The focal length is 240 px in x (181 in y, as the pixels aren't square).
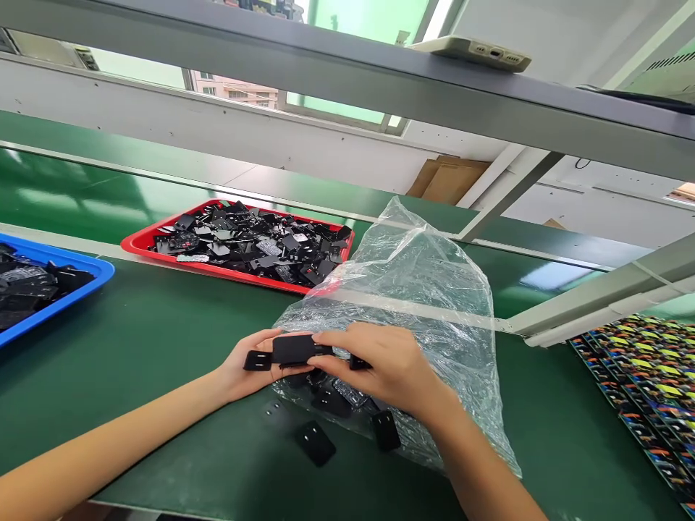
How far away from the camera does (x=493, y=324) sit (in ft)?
1.758

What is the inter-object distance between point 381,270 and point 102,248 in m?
0.543

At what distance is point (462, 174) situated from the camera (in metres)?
1.872

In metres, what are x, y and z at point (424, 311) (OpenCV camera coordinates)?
(0.160, 0.143, 0.509)

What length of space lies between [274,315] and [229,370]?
0.594 ft

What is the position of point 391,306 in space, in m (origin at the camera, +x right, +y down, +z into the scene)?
(0.088, 0.125, 0.492)

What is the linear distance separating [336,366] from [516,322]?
1.718 ft

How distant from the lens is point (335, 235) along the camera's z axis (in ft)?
2.107

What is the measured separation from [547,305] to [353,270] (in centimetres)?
40.6

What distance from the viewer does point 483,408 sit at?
331mm

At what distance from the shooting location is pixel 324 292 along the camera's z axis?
0.445 metres

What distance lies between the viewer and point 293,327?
35.9cm

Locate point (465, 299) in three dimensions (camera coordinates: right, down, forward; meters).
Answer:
(0.282, 0.124, 0.589)

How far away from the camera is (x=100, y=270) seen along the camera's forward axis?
14.48 inches

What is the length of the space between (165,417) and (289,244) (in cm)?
38.5

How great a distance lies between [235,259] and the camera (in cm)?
45.3

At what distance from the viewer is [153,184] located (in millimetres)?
2397

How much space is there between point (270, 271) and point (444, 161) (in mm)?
2164
